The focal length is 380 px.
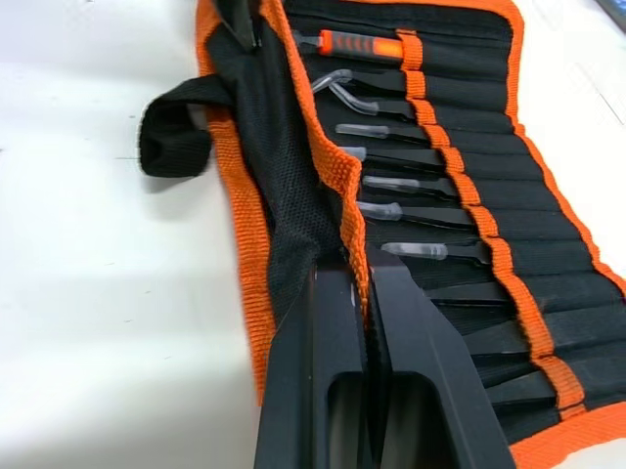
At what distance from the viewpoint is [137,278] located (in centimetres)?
10.8

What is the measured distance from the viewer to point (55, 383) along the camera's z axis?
3.54 inches

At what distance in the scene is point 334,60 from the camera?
0.560 ft

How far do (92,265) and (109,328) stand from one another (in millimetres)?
20

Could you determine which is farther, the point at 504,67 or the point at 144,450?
the point at 504,67

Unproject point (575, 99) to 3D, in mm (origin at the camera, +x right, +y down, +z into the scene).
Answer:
(164, -82, 235)

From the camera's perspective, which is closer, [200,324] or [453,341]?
[453,341]

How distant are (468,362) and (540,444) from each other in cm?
7.1

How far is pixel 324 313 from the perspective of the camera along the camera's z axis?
66 mm

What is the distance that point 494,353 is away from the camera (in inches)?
4.66

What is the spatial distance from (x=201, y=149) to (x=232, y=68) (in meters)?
0.036

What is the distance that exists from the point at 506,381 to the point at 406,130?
0.105 m

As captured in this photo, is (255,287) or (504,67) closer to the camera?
(255,287)

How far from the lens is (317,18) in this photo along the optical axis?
17.3cm

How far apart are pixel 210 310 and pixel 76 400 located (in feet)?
0.124

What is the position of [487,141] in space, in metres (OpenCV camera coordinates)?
(0.084, -0.043, 0.183)

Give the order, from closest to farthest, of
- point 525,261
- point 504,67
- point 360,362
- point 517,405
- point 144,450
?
1. point 360,362
2. point 144,450
3. point 517,405
4. point 525,261
5. point 504,67

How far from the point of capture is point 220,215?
125 mm

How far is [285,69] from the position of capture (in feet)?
0.431

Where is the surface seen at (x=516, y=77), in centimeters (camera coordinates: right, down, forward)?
(11.0, -8.3, 20.3)

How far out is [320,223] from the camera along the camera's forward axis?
0.357 feet

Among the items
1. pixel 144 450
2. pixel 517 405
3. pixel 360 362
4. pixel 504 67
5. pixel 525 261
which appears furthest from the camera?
pixel 504 67

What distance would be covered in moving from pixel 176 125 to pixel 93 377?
7.8 centimetres
